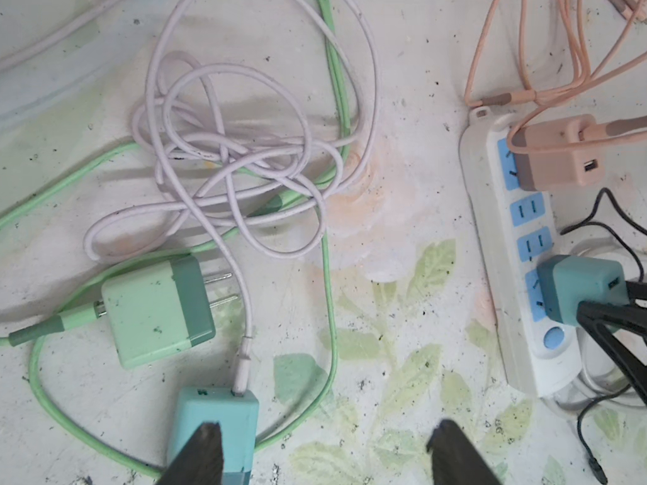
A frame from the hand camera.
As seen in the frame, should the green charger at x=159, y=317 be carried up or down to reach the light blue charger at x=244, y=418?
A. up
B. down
B
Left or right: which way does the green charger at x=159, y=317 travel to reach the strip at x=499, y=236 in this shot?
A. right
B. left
A
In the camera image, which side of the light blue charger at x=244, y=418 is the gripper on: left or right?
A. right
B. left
A
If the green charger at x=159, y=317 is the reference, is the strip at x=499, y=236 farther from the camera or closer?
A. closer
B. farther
B
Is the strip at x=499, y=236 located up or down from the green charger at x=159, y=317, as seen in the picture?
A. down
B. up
B
